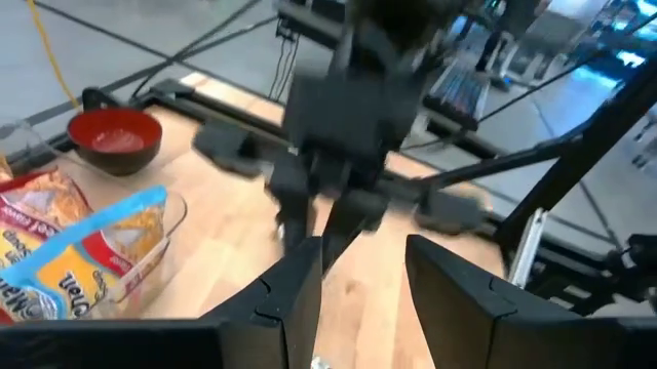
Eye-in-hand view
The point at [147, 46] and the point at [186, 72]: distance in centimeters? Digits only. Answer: 44
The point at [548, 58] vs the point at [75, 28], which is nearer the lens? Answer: point at [75, 28]
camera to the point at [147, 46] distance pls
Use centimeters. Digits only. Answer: 257
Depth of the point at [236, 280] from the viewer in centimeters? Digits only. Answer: 42
